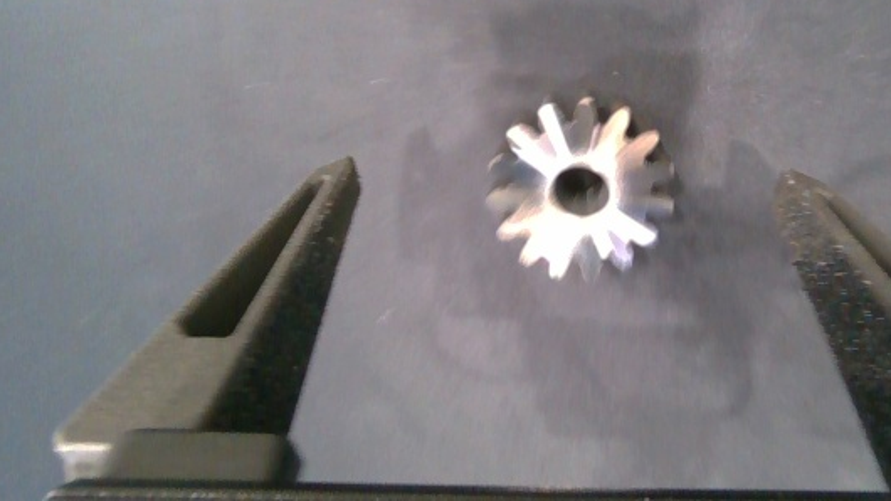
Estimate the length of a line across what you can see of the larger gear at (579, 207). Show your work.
Physical span ≈ 4.6 cm
Edge pixels: (579, 103), (579, 266)
Span in pixels = 266 - 103 = 163 px
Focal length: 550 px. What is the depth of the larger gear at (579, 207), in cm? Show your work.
Depth = focal length · physical span / span in pixels = 550 · 4.6 / 163 = 15.5 cm
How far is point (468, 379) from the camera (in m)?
0.212
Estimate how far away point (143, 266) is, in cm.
20.9
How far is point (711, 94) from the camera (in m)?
0.171
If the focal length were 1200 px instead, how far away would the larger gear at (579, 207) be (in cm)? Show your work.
Depth = focal length · physical span / span in pixels = 1200 · 4.6 / 163 = 33.9 cm
